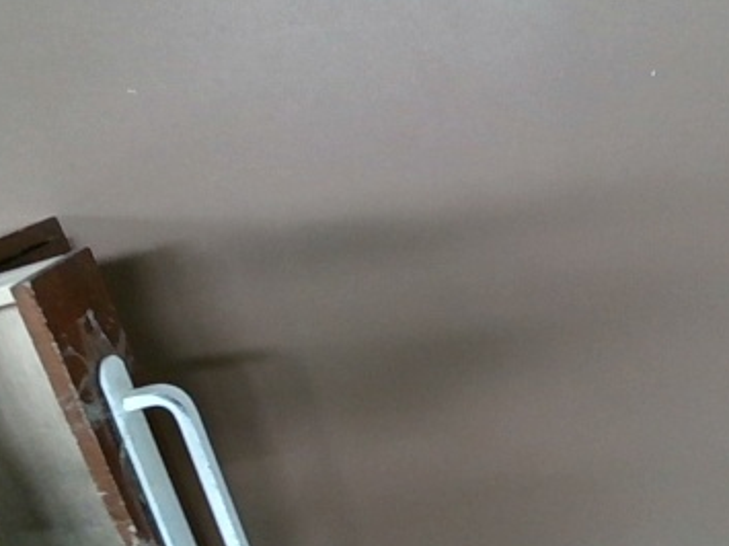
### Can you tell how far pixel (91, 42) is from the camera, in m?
roughly 0.502 meters

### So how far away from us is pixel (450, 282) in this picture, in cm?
roughly 53.7 centimeters

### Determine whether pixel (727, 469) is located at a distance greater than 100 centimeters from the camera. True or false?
false

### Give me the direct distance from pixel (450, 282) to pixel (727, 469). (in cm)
roughly 24.9 centimeters

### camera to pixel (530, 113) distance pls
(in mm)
roughly 504 millimeters

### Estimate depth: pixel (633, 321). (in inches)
roughly 21.2 inches

